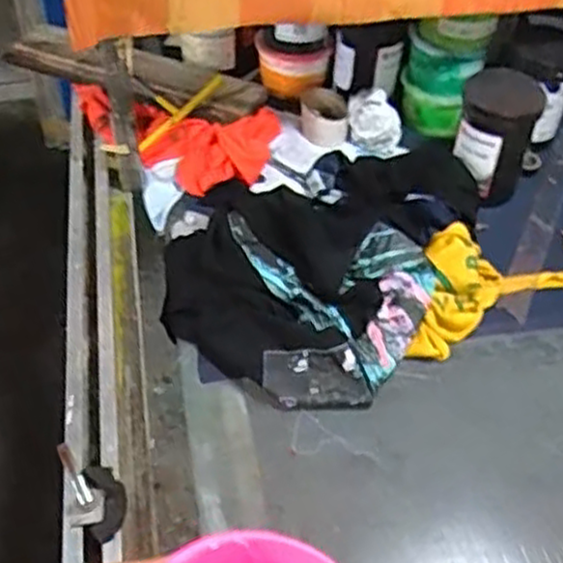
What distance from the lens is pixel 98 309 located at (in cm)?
87.4

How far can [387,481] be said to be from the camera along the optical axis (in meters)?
0.755

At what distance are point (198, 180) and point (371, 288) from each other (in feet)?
1.079

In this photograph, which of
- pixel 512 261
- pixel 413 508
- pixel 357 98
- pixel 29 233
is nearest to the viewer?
pixel 413 508

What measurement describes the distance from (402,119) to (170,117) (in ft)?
1.154

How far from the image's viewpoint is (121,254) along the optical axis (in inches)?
37.60

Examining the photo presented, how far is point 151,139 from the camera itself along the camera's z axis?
3.624 ft

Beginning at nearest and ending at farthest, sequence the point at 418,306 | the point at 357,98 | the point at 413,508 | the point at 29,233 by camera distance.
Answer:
the point at 413,508 → the point at 418,306 → the point at 357,98 → the point at 29,233

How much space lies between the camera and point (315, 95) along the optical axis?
1153mm

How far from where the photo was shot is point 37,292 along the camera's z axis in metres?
1.978

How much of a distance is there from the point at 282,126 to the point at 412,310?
0.415 meters

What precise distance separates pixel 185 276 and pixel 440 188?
1.165 ft

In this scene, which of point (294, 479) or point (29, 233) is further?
point (29, 233)

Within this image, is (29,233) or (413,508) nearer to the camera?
(413,508)

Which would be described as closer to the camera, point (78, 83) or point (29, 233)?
point (78, 83)

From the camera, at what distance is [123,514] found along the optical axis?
68.6 centimetres

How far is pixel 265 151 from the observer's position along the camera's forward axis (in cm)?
107.2

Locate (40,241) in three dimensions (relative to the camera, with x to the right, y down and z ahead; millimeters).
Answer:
(-653, -107, 2040)

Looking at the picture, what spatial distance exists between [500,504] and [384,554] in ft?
0.430

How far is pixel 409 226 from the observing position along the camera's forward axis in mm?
967

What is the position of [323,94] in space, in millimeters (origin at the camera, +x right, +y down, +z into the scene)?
(66, -289, 1151)

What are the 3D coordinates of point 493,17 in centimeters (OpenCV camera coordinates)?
(28.8, -35.7, 100.4)

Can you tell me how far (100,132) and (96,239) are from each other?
0.677ft
